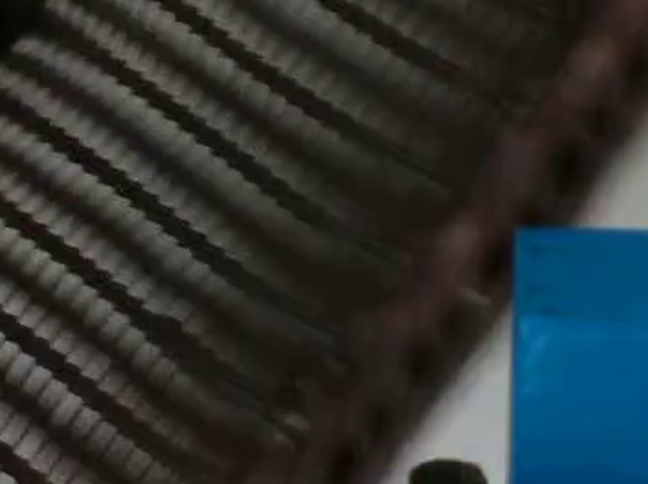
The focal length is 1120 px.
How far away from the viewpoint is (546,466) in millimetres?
105

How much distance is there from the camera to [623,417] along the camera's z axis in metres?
0.10

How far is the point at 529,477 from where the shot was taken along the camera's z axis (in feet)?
0.35

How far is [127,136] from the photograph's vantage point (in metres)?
0.38
